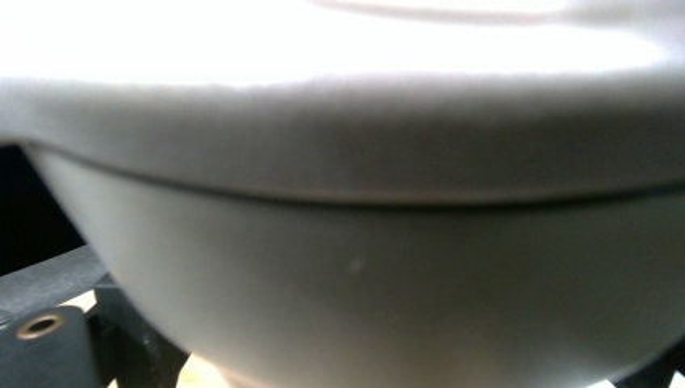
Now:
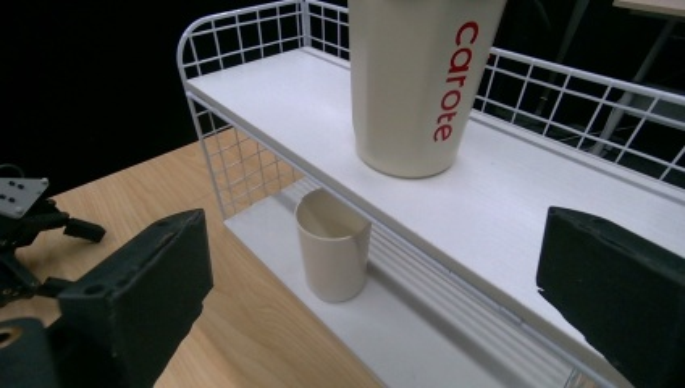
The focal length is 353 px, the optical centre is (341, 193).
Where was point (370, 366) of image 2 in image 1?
out of view
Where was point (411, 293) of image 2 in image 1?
out of view
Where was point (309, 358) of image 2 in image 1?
out of view
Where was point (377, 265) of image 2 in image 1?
out of view
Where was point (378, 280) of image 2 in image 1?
out of view
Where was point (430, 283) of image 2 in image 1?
out of view
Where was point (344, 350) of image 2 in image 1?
out of view
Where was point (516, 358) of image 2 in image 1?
out of view
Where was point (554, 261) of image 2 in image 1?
on the gripper
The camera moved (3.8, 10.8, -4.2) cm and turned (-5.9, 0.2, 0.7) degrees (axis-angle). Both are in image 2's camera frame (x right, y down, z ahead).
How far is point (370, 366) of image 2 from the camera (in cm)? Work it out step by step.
Same point in image 1: out of view, so can't triangulate
Depth by eye ≈ 31.5 cm
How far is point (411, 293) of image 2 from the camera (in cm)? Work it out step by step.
Same point in image 1: out of view, so can't triangulate
Depth by eye ≈ 37.1 cm
